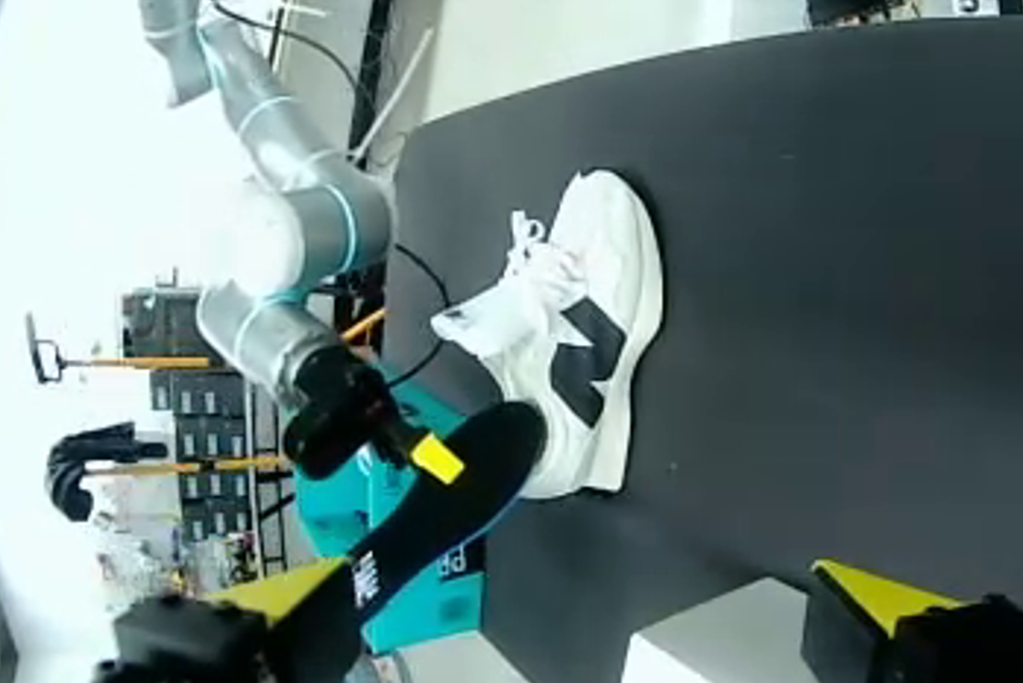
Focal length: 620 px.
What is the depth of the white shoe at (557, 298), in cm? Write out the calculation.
Physical size: about 22.0 cm
Edge pixels: (511, 215), (633, 435)
Size in pixels = sqrt((633 - 511)^2 + (435 - 215)^2) = 252 px
Depth = focal length * physical size / size in pixels = 620 * 22.0 / 252 = 54.1 cm
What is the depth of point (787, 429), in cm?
41.9
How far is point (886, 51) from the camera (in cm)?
34.0
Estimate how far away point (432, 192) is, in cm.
86.4
